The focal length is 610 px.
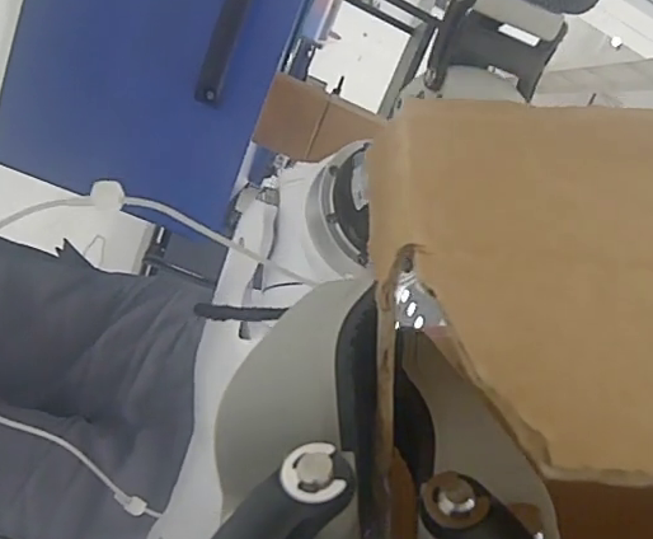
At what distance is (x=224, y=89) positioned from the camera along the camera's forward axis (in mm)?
637

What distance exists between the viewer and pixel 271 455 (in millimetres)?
103

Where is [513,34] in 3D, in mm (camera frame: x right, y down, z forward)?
(74, -93, 245)

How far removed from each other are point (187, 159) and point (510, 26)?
471mm

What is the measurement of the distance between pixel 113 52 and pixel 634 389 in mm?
637

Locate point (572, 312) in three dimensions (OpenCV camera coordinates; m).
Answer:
(0.037, 0.006, 0.089)

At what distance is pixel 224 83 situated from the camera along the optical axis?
0.64 m

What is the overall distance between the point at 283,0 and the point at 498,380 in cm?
60.7

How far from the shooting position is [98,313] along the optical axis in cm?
92.2

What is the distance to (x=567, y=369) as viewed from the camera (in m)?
0.08

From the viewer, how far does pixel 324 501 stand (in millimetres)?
85

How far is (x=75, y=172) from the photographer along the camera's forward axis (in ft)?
2.16

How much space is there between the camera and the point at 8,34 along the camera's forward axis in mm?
510

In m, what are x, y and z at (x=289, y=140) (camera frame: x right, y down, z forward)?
(-0.045, -0.158, 0.785)

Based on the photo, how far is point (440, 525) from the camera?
0.272 ft
